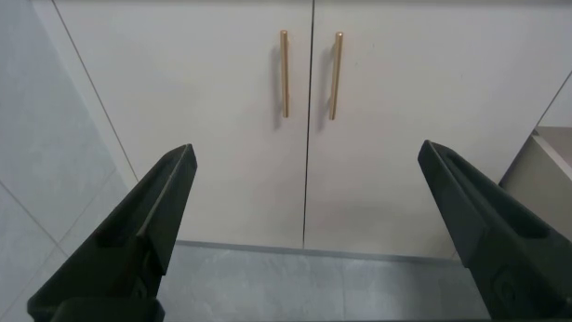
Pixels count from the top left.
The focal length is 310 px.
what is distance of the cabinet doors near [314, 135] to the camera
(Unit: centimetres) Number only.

53.2

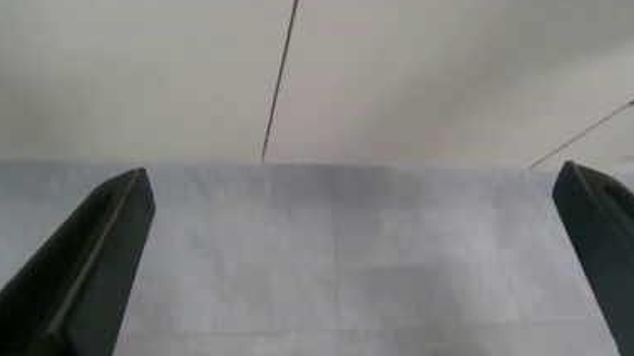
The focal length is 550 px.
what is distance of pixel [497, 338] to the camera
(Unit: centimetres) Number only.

81.3

